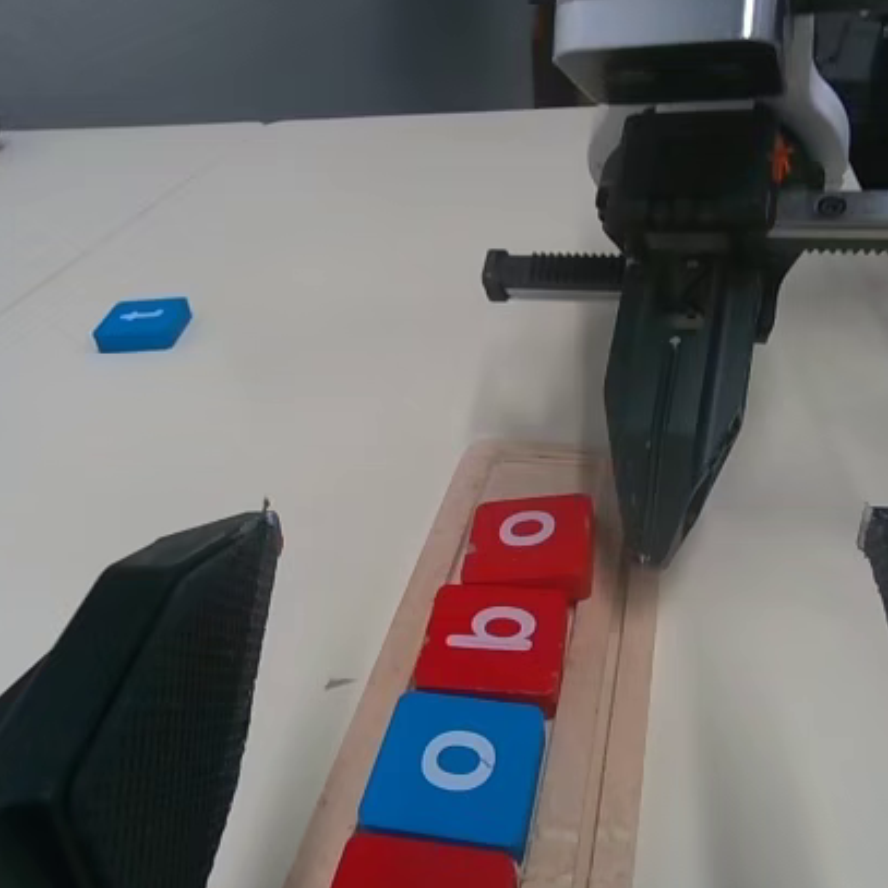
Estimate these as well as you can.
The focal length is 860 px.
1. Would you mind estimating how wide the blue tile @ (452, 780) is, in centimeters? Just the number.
2.8
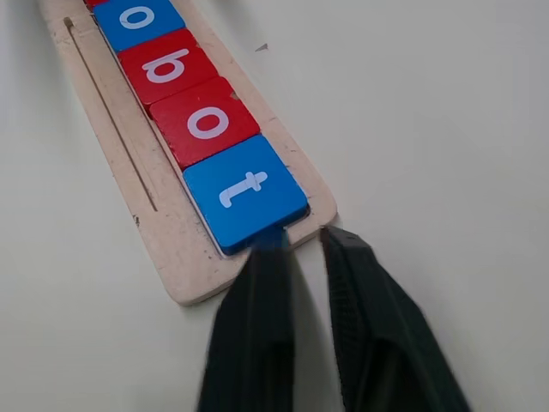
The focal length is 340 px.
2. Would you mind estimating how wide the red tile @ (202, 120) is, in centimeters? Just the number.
3.0
